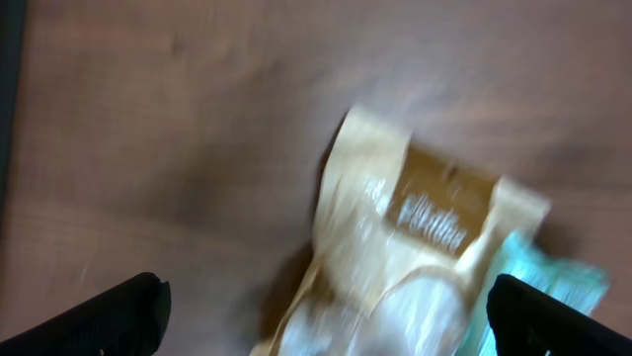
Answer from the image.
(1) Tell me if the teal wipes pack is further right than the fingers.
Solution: Yes
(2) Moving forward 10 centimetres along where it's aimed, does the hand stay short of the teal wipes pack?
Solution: No
